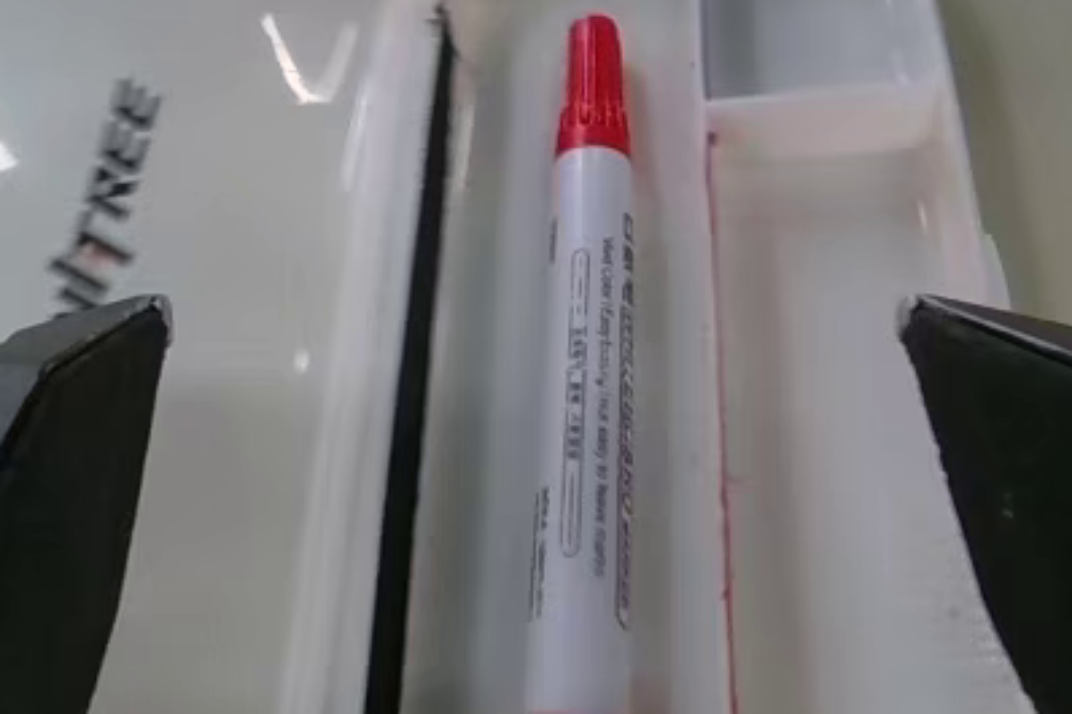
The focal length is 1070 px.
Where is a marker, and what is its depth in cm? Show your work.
Position in the image: (583, 416)
Edges: (547, 400), (630, 404)
Size in pixels = √((630 - 547)² + (404 - 400)²) = 83 px
True size ≈ 1.3 cm
Distance = focal length · true size / size in pixels = 1070 · 1.3 / 83 = 16.8 cm
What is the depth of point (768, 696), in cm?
14.4
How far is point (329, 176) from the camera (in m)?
0.195
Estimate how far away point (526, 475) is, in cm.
16.8
